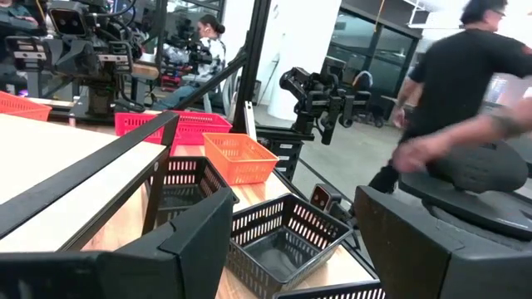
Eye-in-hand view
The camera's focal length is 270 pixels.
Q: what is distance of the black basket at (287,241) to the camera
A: 40.8 centimetres
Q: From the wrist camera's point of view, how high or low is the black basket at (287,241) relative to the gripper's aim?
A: down by 21.1 centimetres
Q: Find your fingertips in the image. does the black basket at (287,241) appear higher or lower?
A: lower
